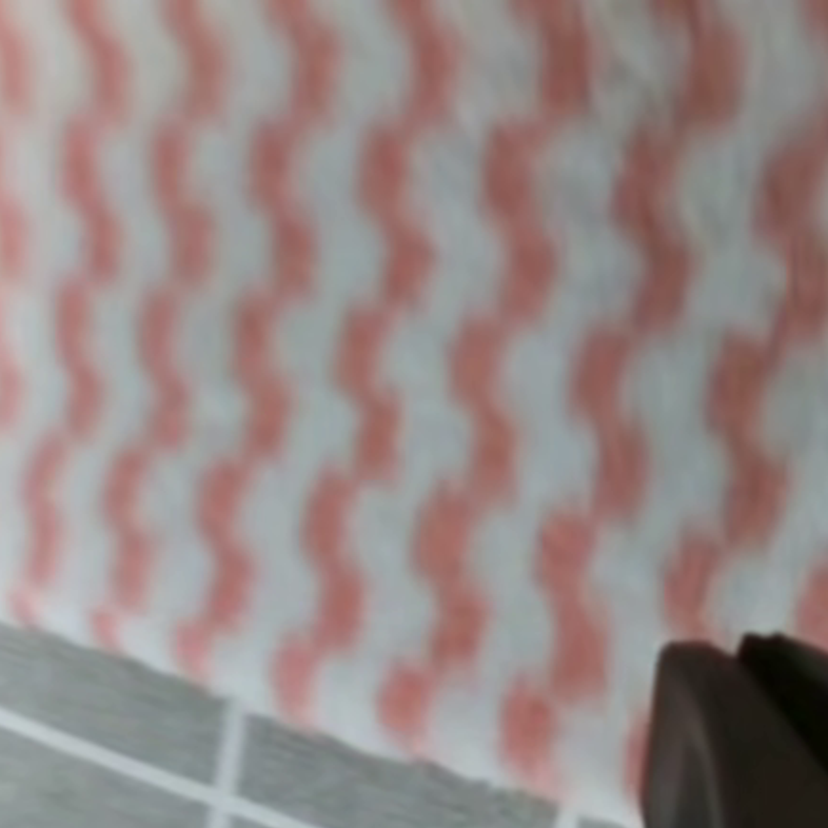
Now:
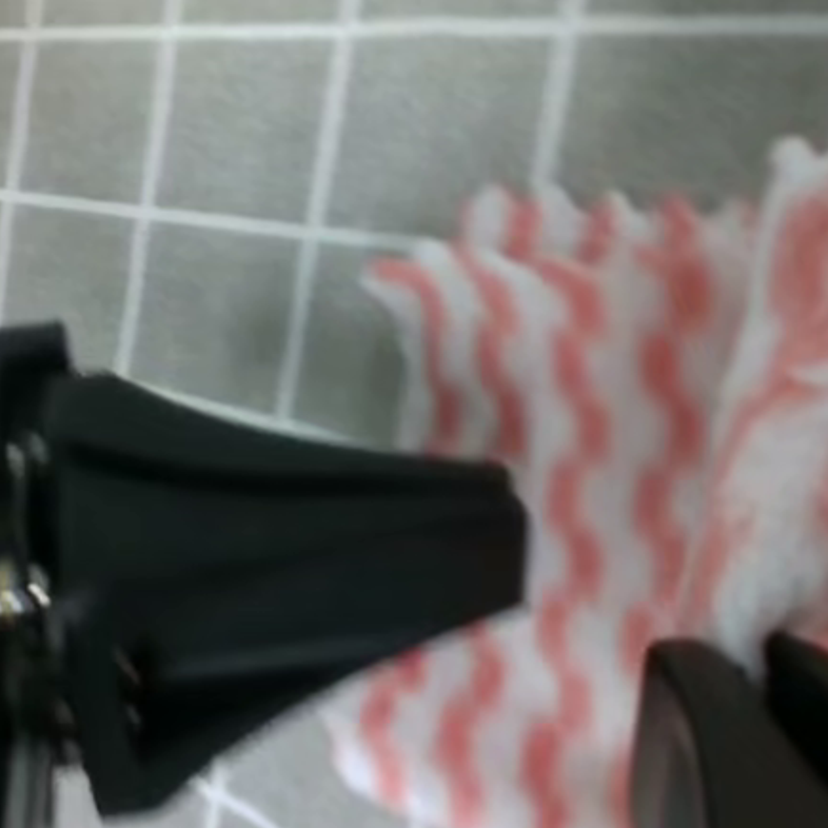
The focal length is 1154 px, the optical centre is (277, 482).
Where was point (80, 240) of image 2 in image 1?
out of view
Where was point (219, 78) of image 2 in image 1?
out of view
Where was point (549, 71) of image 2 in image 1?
out of view
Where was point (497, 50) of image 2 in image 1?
out of view
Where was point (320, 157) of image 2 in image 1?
out of view
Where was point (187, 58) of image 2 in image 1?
out of view
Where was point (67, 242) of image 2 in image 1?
out of view
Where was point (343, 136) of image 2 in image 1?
out of view
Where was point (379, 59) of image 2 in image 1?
out of view
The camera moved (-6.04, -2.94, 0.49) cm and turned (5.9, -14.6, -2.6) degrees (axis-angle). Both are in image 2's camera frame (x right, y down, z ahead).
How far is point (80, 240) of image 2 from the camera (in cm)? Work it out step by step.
Same point in image 1: out of view, so can't triangulate
Depth by eye: about 27.1 cm
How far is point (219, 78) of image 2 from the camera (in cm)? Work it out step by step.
Same point in image 1: out of view, so can't triangulate
Depth by eye: about 24.3 cm
